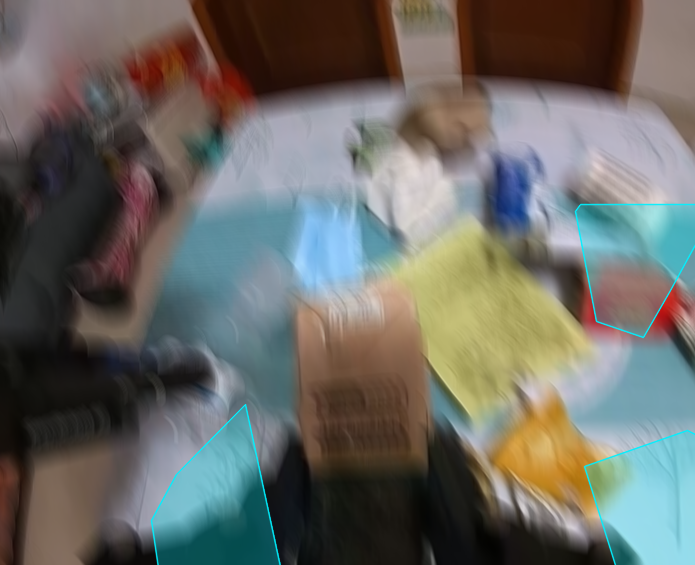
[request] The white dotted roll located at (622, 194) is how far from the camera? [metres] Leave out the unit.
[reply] 0.262
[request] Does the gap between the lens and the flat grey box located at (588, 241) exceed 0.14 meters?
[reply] yes
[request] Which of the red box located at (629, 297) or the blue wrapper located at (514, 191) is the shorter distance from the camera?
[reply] red box
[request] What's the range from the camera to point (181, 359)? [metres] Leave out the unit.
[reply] 0.181
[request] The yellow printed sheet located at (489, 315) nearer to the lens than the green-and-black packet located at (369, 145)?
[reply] yes
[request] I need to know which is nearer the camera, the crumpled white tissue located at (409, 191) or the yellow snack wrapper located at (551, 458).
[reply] yellow snack wrapper
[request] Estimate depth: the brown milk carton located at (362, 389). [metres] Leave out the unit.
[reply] 0.107
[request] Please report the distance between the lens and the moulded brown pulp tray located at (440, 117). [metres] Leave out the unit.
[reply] 0.316
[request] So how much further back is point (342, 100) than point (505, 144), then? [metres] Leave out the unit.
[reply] 0.127
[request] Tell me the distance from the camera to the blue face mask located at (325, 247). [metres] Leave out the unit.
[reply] 0.320
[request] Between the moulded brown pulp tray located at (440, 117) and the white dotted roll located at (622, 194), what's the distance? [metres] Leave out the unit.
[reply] 0.177
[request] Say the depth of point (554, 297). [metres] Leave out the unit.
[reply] 0.271
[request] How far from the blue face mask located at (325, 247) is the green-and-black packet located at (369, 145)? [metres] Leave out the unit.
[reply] 0.147
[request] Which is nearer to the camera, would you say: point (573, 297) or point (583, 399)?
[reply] point (583, 399)
